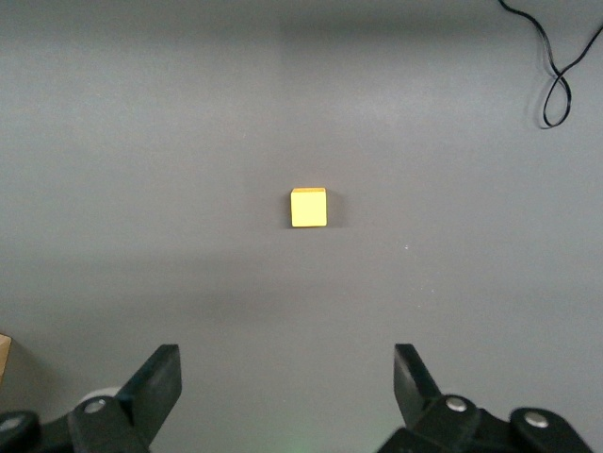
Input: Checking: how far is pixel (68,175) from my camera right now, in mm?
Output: Close to 579 mm.
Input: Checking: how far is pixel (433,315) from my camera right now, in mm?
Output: Close to 609 mm.
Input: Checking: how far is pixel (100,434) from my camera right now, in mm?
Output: Close to 93 mm.
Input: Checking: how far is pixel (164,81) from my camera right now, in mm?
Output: Close to 544 mm.
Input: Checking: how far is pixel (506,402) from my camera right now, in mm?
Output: Close to 639 mm.
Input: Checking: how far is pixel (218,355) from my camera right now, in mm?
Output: Close to 637 mm.
